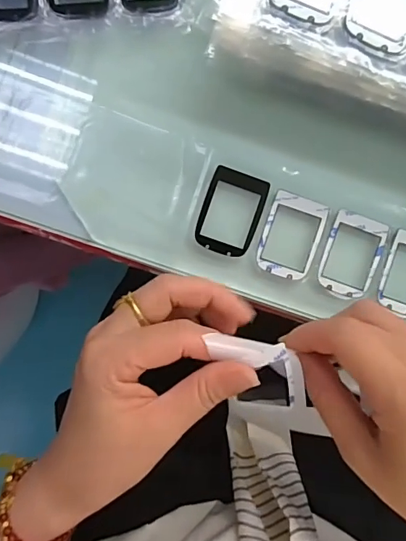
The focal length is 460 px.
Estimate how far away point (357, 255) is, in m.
0.289
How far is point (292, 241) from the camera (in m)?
0.285
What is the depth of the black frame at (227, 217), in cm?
28.4
